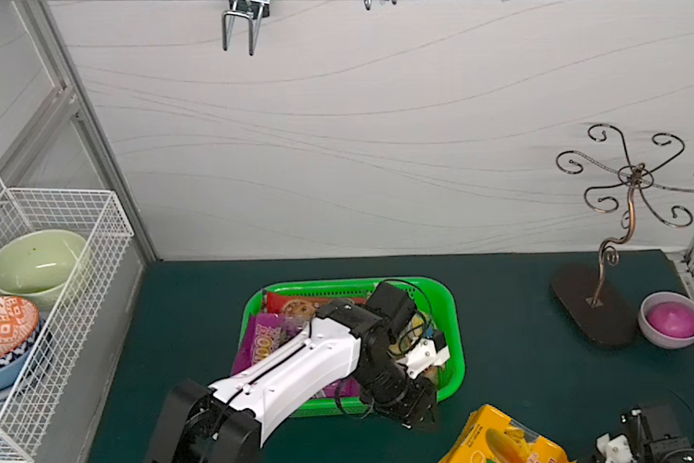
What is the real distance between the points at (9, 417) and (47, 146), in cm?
48.7
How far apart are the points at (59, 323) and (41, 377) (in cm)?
6.4
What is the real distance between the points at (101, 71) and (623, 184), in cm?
87.1
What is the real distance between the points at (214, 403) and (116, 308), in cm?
73.0
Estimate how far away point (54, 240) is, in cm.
73.3
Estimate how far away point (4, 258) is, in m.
0.72
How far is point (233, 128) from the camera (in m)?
1.04
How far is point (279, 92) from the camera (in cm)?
98.2
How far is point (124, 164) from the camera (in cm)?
108.9
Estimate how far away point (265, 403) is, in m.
0.53
